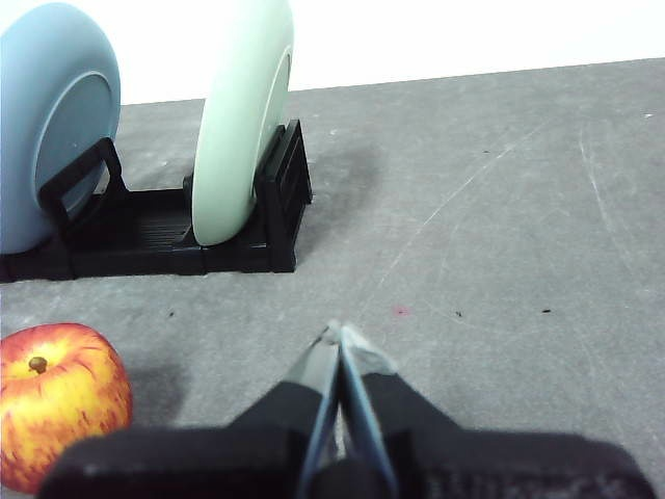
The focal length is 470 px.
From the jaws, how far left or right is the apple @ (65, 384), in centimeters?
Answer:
Left: 12.0 centimeters
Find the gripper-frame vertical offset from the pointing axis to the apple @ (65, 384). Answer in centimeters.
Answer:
Down: 5.7 centimeters
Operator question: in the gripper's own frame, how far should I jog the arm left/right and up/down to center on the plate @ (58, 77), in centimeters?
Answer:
Left: 18.7 centimeters; up: 6.5 centimeters
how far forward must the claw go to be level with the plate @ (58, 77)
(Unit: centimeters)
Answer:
21.7 centimeters
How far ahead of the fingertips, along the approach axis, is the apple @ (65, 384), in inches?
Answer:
2.2 inches
